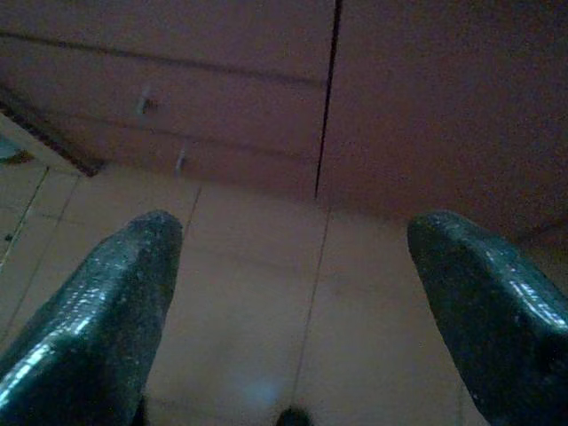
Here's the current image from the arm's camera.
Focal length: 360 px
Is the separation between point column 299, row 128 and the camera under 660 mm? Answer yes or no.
Yes.
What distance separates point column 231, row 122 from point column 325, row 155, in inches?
5.5 in
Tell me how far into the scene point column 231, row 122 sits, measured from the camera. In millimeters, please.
Looks like 490 mm.
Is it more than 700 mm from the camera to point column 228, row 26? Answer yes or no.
No.
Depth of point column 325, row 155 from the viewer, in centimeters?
Around 50.9 cm.
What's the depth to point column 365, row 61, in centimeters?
I'd say 31.5 cm.
